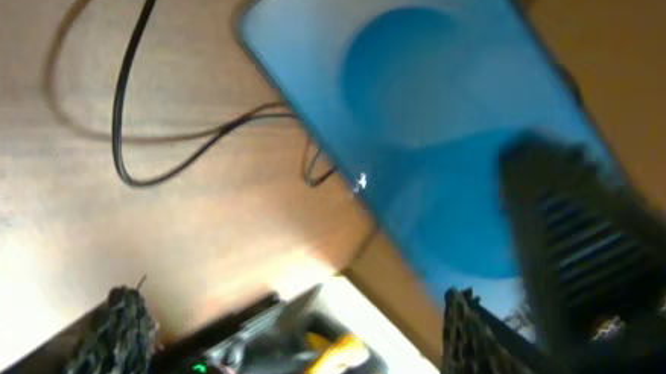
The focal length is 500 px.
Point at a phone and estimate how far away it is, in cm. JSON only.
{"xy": [386, 35], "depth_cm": 14.8}
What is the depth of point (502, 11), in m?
0.14
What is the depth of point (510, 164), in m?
0.15
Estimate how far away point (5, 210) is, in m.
0.28
